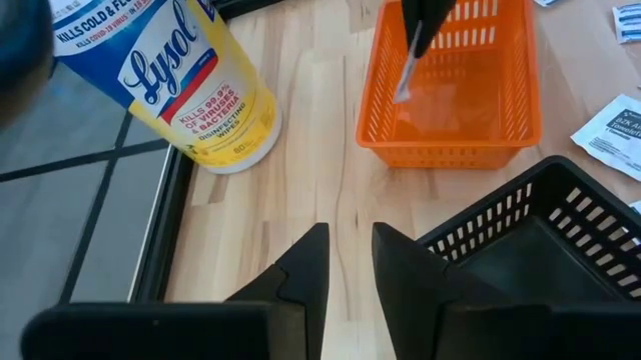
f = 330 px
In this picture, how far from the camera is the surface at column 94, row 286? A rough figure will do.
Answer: About 151 centimeters
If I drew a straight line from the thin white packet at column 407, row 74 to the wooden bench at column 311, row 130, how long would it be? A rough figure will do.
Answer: About 11 centimeters
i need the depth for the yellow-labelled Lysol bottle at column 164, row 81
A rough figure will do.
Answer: About 23 centimeters
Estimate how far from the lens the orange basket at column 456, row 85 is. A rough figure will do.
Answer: About 29 centimeters
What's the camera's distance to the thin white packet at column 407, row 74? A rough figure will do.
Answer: About 25 centimeters
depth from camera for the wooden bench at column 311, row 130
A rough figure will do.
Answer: About 33 centimeters
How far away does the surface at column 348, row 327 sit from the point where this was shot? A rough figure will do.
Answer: About 23 centimeters
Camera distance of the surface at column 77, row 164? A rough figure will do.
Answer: About 203 centimeters
